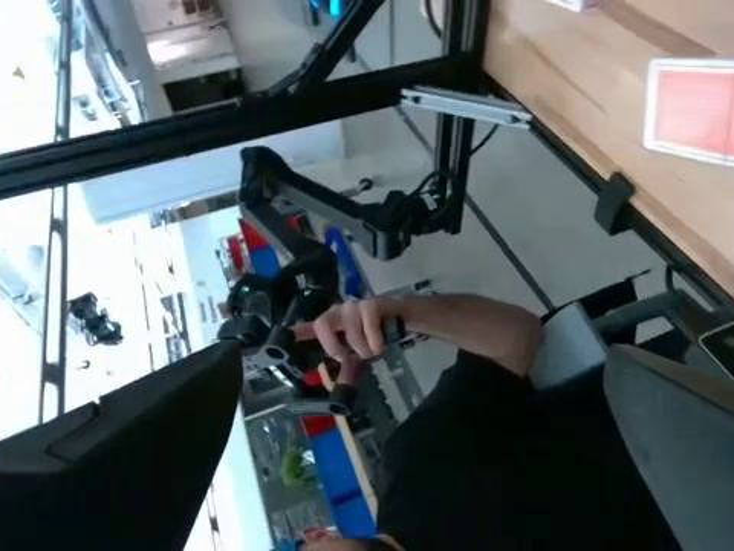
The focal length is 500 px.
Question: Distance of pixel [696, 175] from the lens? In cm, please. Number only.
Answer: 37.1

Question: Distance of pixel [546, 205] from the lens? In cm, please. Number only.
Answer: 209.0

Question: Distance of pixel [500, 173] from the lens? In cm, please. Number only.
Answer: 236.4

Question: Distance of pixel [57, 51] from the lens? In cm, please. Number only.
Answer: 430.6

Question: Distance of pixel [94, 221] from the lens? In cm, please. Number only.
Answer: 404.7

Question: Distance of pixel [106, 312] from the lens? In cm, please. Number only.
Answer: 397.9

